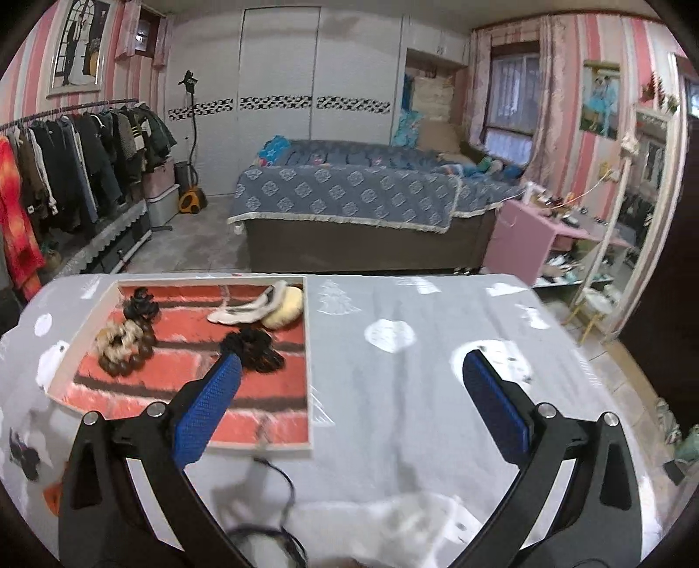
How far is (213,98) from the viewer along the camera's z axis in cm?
245.5

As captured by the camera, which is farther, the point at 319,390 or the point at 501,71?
the point at 501,71

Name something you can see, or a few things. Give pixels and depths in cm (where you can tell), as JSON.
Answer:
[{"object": "black cord", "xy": [292, 493]}, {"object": "black scrunchie", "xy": [252, 344], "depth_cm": 26.6}, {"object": "grey bench", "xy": [415, 393], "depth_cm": 25.3}]

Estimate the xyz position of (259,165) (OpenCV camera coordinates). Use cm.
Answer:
(-77.9, -97.9, 212.9)

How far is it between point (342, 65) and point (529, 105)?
2.201 meters

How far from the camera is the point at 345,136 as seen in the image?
304.4 cm

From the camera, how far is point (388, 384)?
265 millimetres

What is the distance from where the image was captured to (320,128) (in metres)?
2.941

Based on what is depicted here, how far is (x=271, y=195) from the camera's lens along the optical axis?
4.434ft

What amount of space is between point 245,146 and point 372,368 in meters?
3.398

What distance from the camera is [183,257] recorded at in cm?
188.4

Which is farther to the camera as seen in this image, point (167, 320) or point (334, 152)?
point (334, 152)

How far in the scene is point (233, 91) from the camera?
2.470 metres

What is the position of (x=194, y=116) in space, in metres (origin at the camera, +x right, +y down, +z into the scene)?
(-1.804, -1.882, 2.349)

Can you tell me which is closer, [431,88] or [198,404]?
[198,404]

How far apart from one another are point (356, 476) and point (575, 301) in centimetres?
215.2

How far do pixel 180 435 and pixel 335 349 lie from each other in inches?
10.10

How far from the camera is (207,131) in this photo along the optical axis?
8.765 ft
